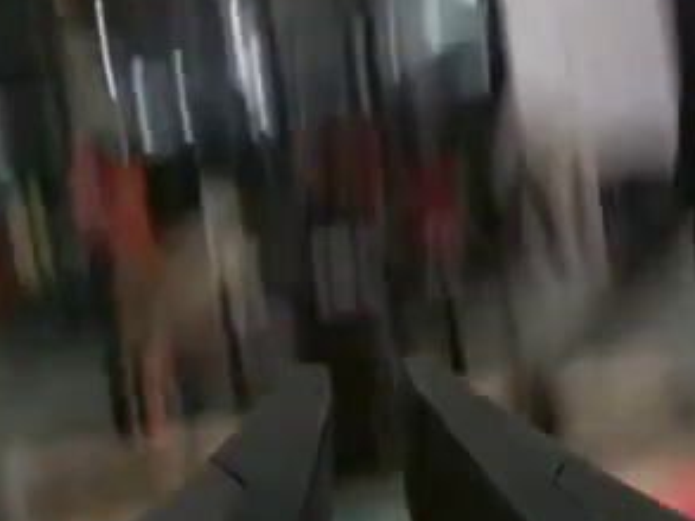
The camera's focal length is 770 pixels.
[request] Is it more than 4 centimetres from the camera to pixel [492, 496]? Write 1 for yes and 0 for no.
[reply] 1
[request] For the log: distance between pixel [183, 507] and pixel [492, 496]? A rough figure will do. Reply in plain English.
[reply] Approximately 3 centimetres.
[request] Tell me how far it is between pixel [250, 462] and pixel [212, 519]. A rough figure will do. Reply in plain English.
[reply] I get 1 centimetre.
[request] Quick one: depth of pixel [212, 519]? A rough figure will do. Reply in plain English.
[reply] The camera is 6 centimetres from pixel [212, 519].
